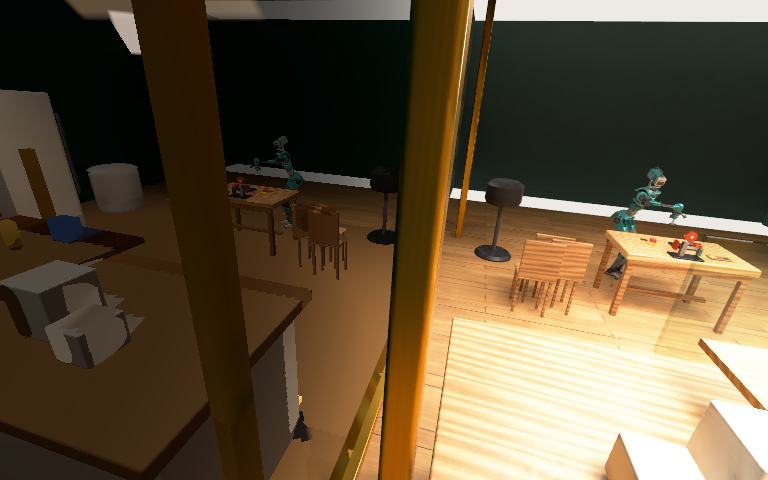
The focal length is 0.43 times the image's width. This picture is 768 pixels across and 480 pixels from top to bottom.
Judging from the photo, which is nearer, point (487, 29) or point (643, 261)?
point (643, 261)

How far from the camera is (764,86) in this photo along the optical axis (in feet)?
21.218

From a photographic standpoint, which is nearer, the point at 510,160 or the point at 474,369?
the point at 474,369

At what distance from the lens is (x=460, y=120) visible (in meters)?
7.479

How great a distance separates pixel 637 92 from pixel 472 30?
141.21 inches

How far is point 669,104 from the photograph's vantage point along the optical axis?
22.756ft

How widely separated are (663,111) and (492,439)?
857.8cm

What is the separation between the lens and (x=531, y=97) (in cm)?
752.1

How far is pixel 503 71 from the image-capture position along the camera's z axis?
7.483m

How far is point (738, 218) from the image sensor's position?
288.26 inches

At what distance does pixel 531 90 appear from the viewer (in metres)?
7.474

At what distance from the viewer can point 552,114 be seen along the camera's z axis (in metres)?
7.532

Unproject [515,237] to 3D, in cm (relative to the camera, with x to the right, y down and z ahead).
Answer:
(217.4, -4.1, 569.6)

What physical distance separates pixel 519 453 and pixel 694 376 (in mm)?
951

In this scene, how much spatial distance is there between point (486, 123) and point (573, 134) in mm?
1874

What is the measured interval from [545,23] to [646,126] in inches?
117.64

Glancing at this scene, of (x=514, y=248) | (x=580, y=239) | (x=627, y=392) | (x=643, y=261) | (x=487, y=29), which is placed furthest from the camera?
(x=580, y=239)

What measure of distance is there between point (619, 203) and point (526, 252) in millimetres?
6064

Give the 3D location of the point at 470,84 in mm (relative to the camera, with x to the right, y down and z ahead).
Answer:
(1944, -3494, 7740)

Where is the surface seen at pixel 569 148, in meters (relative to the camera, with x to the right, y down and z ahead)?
(4.136, -2.040, 7.681)

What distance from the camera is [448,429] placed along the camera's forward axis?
1.150 m

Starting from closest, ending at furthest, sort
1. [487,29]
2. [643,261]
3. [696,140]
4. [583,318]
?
[643,261] → [583,318] → [487,29] → [696,140]

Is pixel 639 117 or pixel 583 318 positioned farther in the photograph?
pixel 639 117
